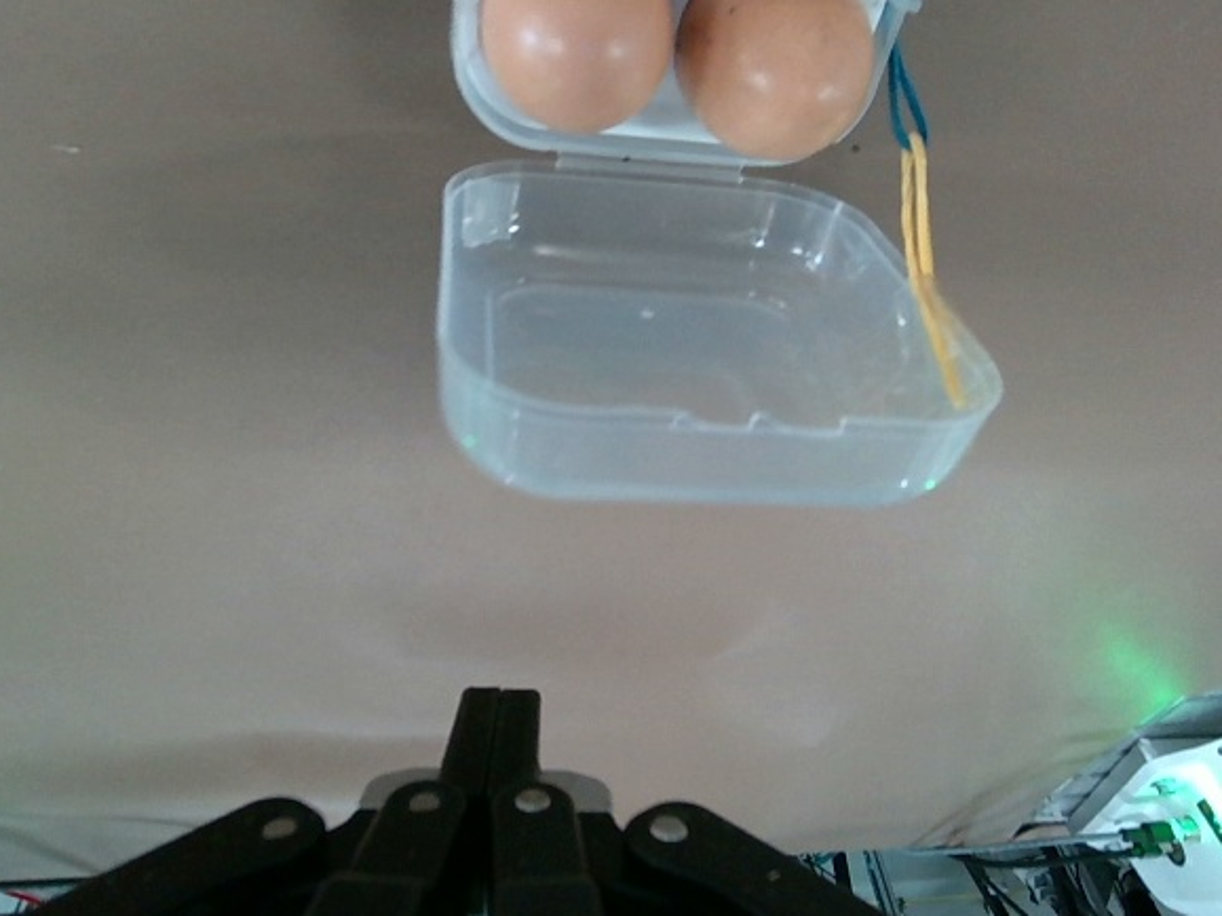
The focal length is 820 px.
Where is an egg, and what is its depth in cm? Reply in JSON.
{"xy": [577, 17], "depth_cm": 17.2}
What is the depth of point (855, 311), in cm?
21.8
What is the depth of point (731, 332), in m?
0.215
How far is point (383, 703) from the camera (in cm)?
46.9
